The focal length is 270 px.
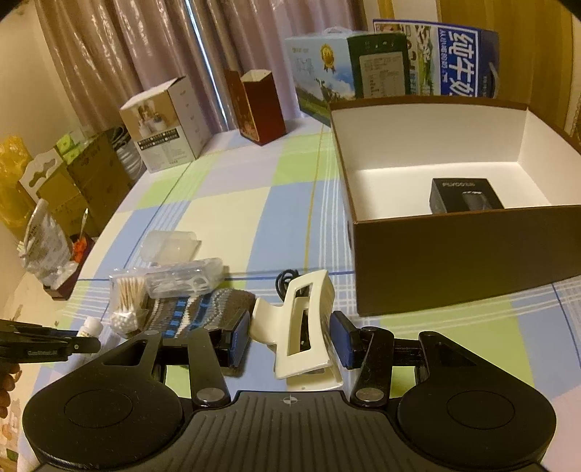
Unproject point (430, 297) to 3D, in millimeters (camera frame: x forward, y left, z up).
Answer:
(220, -128, -43)

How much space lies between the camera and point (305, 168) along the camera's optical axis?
0.443 metres

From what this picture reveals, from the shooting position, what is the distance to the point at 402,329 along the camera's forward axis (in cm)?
22.9

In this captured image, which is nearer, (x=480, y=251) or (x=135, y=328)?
(x=480, y=251)

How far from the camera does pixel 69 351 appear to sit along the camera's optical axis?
189 mm

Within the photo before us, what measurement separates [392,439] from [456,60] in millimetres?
558

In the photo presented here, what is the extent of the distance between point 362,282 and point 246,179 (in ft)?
1.044

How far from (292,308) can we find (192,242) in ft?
0.875

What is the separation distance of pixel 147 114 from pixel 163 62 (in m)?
1.011

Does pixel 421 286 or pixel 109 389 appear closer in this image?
pixel 109 389

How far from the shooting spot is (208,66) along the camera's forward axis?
1119 mm

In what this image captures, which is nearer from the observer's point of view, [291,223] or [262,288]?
[262,288]

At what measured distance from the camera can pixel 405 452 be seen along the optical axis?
0.122 feet

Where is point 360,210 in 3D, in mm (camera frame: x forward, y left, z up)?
(343, -93, 51)

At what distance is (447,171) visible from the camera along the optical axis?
35.7 centimetres

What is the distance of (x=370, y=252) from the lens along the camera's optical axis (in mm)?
179

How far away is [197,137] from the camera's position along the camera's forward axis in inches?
22.55
